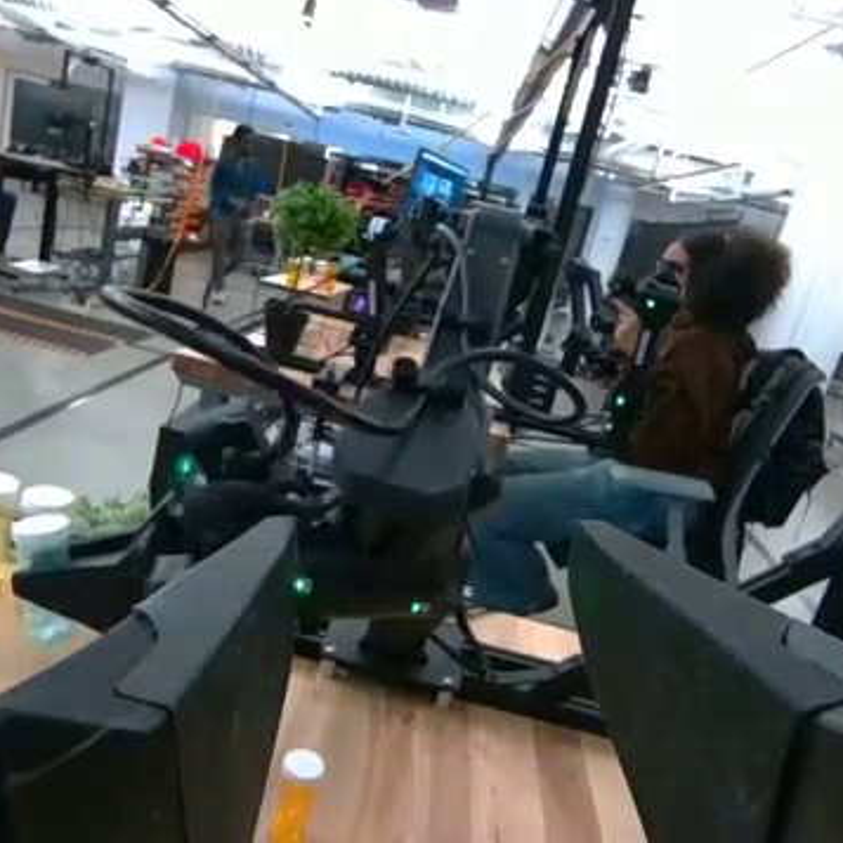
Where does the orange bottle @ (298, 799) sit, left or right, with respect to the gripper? Left.
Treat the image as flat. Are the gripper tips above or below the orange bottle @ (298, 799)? Above.
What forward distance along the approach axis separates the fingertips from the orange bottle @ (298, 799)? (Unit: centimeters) Approximately 26.5 centimeters.
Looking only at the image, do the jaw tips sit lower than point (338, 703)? No.
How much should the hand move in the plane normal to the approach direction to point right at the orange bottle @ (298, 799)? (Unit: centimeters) 6.0 centimeters left and 32.1 centimeters down.
